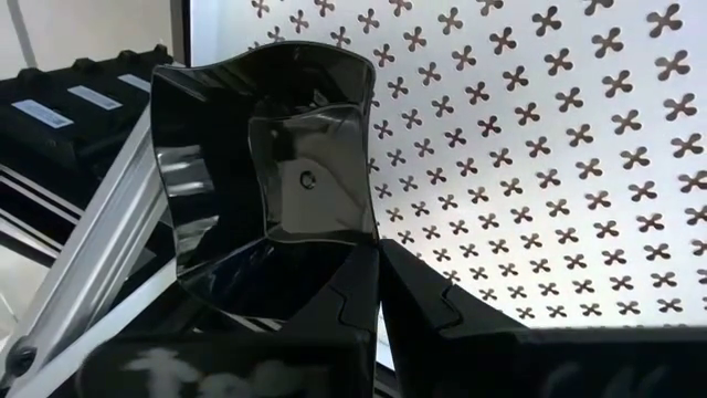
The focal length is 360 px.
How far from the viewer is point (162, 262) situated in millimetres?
181

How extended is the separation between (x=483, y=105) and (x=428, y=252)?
6.4cm

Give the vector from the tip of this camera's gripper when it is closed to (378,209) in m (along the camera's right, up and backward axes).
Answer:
(0.000, 0.013, -0.039)

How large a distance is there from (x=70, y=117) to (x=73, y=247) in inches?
6.63

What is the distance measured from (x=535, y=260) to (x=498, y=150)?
4.5cm

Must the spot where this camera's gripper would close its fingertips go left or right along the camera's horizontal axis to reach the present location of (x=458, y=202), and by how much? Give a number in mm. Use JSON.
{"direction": "right", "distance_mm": 28}

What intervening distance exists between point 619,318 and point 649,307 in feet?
0.03

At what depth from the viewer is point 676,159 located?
0.10 m

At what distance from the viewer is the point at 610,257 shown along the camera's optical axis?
11.8 centimetres

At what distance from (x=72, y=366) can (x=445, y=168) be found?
16.3 centimetres

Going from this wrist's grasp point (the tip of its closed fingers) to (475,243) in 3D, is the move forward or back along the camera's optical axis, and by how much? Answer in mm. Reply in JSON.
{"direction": "forward", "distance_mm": 28}

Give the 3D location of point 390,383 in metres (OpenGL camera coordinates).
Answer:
(0.020, -0.098, -0.188)

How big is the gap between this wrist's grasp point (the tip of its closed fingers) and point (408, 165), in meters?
0.04

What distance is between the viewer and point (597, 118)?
0.10 m

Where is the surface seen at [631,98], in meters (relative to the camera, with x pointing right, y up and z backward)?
(0.075, 0.026, -0.096)

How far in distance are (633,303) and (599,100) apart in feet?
0.24

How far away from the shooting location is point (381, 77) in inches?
4.71

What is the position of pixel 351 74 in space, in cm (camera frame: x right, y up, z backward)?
(0.0, 3.9, -11.7)

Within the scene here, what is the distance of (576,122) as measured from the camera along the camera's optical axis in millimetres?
104

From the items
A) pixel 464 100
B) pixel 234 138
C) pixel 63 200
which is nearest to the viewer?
pixel 464 100

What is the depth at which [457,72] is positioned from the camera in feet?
0.36

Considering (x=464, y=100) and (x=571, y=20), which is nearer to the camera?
(x=571, y=20)

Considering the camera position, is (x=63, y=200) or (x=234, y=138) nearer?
(x=234, y=138)

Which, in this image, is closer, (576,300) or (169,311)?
(576,300)

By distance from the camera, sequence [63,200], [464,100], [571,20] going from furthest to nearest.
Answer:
[63,200]
[464,100]
[571,20]

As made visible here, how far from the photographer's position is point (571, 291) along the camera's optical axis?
0.426 ft

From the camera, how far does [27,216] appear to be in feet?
0.86
